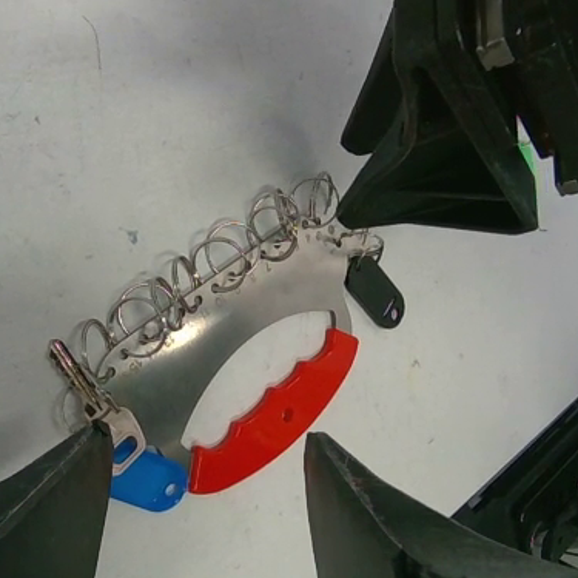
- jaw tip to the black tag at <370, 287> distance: 0.19 m.
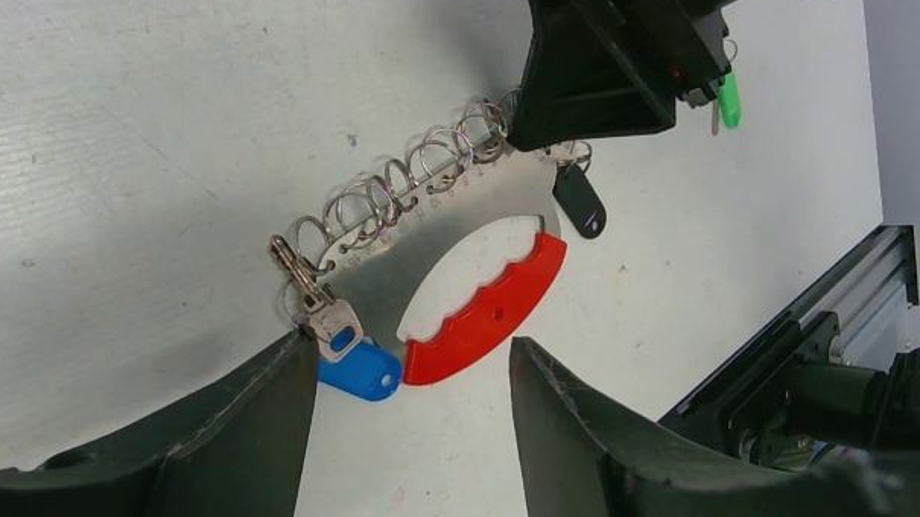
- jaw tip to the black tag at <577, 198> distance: 0.20 m.
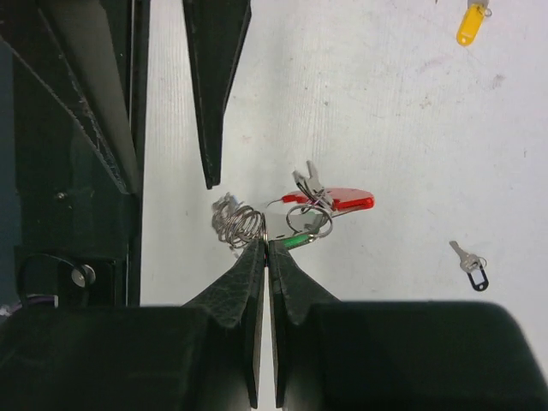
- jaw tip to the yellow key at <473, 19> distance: 0.44 m.
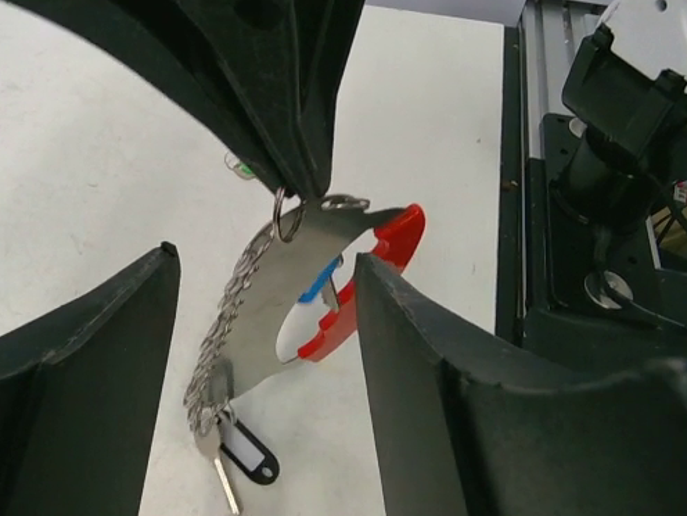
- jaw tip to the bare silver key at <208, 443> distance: 0.19 m.
